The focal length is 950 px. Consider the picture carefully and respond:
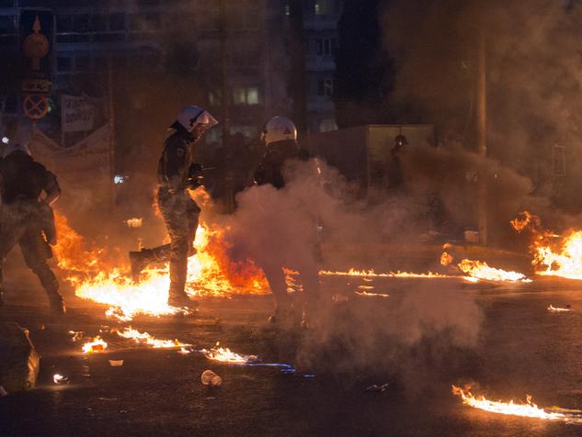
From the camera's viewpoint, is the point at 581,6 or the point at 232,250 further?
the point at 581,6

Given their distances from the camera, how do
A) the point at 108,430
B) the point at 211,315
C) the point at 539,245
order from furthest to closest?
the point at 539,245, the point at 211,315, the point at 108,430

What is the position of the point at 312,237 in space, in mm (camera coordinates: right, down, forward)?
(187, 166, 8391)

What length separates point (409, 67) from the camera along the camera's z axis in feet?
89.0

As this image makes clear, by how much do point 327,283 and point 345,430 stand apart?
7.12 metres

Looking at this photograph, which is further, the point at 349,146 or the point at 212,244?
the point at 349,146

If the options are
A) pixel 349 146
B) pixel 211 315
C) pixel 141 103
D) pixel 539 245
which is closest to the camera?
pixel 211 315

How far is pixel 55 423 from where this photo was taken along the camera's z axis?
5054 mm

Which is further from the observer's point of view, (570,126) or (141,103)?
(141,103)

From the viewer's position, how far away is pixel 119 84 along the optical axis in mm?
42648

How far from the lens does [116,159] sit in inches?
1607

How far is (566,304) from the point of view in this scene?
970cm

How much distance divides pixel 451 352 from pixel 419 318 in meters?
1.10

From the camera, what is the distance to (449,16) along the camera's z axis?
22442 millimetres

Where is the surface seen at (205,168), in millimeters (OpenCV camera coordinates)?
(-923, -541, 10265)

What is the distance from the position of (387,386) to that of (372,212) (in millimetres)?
12382

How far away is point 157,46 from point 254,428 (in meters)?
44.9

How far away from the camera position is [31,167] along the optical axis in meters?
9.01

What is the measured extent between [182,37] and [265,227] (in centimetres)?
4308

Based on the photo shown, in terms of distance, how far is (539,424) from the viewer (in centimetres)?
500

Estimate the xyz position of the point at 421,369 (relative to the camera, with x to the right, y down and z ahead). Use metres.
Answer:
(0.88, 1.02, 6.42)

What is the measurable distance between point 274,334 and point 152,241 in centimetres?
916

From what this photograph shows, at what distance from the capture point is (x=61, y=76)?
66.1 m
